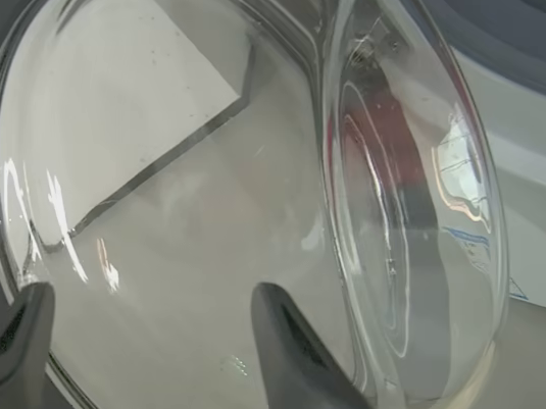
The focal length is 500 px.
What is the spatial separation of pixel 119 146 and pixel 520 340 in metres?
0.623

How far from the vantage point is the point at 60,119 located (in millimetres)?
195

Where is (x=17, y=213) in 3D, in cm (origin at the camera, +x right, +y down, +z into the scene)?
(-9.8, 0.2, 17.9)

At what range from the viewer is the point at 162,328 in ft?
0.667

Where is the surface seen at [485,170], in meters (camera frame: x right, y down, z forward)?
(0.111, -0.017, 0.314)

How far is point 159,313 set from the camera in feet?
0.667

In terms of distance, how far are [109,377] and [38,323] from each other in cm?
11.6

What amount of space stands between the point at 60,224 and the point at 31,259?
0.018 metres

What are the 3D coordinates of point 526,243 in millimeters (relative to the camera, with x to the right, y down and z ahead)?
(234, 40, 550)

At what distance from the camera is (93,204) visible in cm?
19.4

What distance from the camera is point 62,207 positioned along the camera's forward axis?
188mm

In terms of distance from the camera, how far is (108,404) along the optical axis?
18.7 centimetres

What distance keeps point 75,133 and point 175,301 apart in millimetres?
82

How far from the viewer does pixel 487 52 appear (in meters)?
0.419

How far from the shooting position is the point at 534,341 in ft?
2.201

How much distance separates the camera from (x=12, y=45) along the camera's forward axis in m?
0.201
